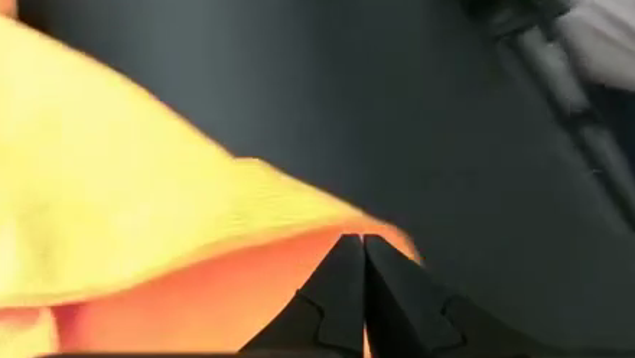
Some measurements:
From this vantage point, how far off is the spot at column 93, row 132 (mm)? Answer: Around 185 millimeters
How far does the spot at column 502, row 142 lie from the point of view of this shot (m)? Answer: Around 0.195 meters
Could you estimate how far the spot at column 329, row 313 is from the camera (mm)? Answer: Around 67 millimeters
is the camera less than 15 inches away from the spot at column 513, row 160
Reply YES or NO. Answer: YES
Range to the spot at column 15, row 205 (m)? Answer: Around 0.175 meters
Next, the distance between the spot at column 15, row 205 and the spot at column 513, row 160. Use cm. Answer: Around 19.6 centimeters
